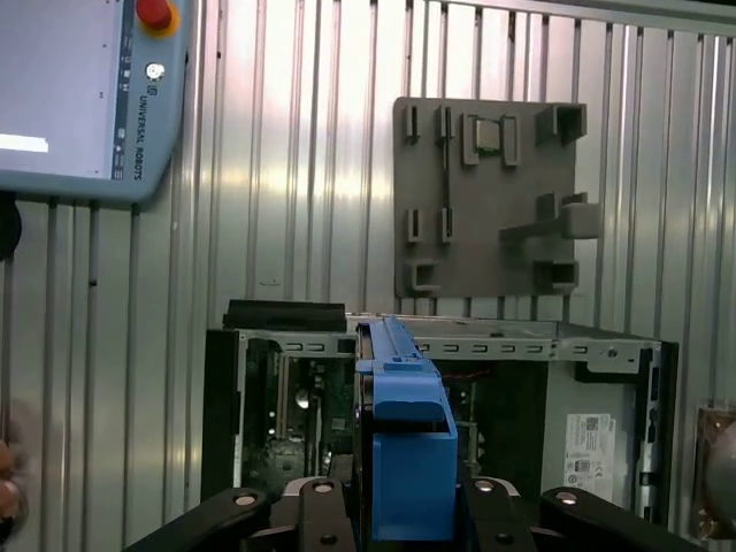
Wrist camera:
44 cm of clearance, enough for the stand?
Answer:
Yes
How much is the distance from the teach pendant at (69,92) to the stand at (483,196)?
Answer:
43.0 cm
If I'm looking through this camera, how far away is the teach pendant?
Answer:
43.3 cm
